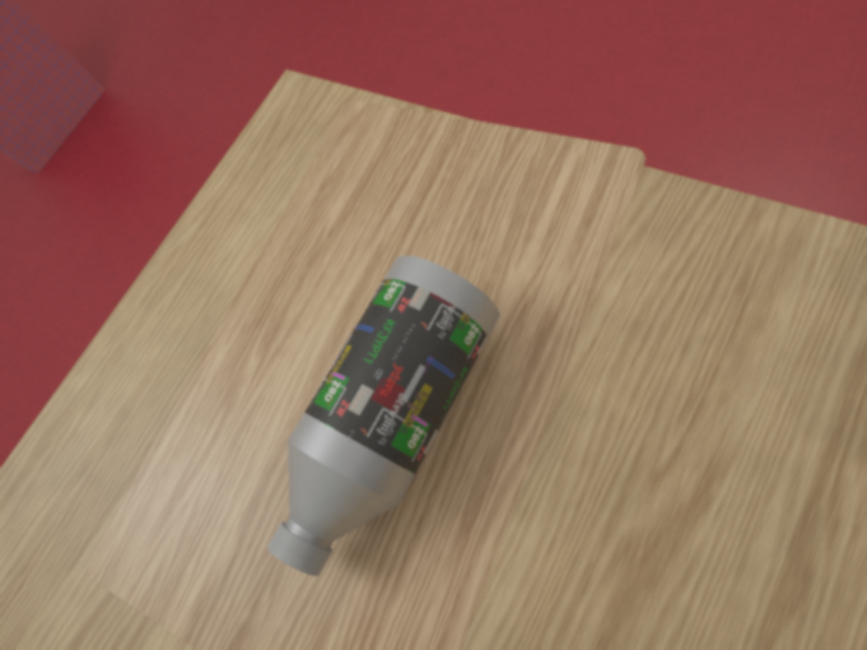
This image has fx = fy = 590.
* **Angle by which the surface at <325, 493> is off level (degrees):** 37
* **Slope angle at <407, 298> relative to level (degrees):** 3
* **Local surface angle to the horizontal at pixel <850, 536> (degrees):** 0
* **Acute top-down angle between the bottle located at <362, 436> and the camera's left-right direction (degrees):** 60
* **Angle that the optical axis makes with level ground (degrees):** 63
